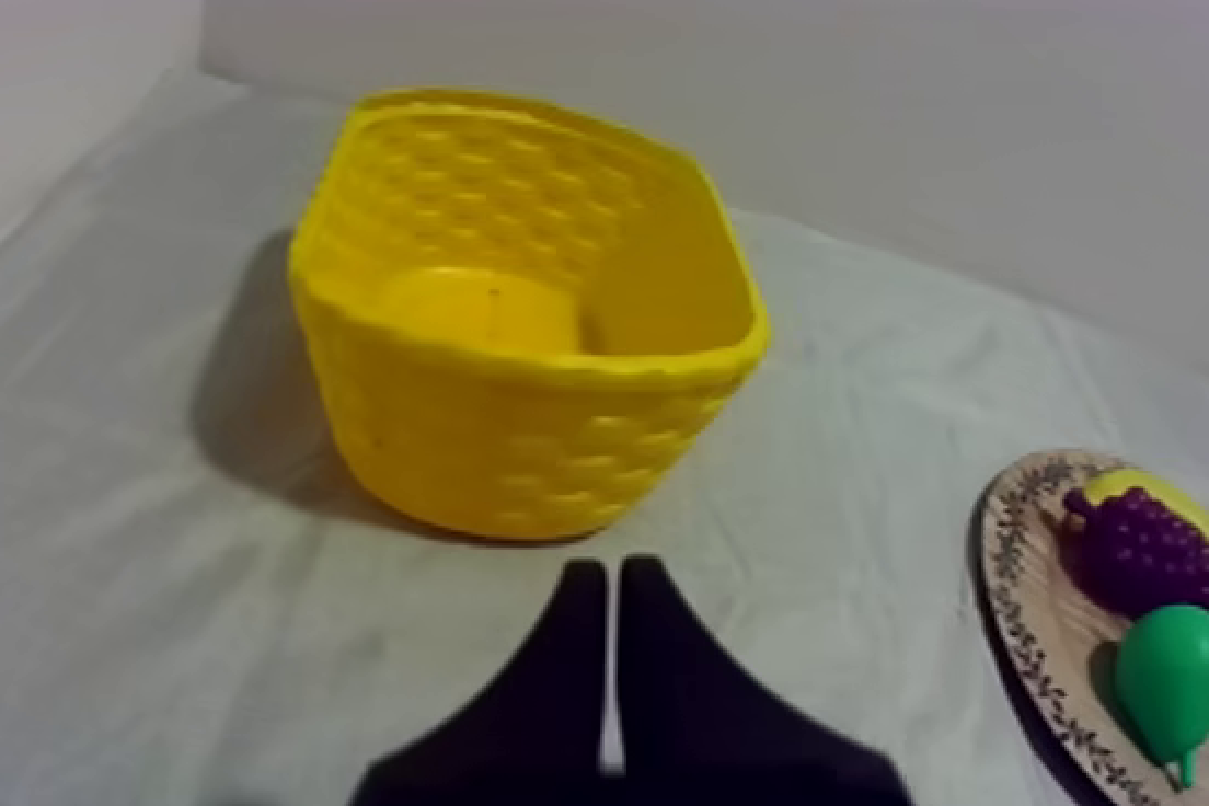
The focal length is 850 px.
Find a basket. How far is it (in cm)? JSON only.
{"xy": [533, 309], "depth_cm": 49.6}
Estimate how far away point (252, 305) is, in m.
0.440
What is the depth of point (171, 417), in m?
0.364
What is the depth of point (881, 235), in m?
0.699
